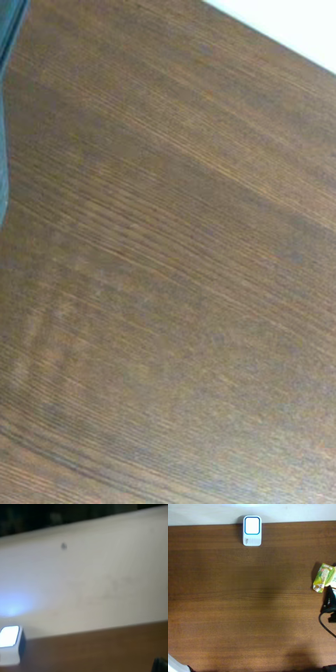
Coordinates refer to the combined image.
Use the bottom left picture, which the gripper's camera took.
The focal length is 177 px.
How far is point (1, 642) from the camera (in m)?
0.60
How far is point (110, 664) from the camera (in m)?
0.52
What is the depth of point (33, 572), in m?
0.61
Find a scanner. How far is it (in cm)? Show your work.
Position in the image: (7, 646)
Edges: (9, 626), (9, 665)
Apparent size = 665 - 626 = 39 px
Actual size: about 13.9 cm
Distance from the camera = focal length * actual size / apparent size = 177 * 13.9 / 39 = 63.1 cm
